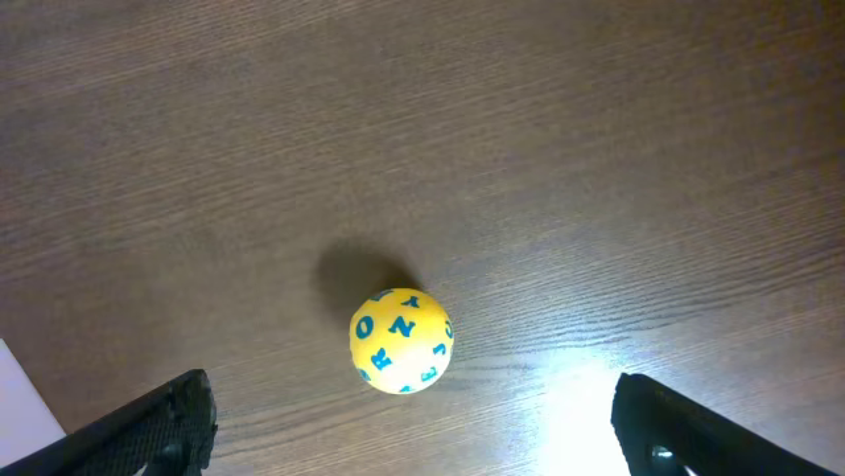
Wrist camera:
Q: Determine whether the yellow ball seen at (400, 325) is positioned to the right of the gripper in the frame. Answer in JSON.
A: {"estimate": false}
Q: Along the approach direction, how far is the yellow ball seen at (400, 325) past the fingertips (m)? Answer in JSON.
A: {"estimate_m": 0.132}
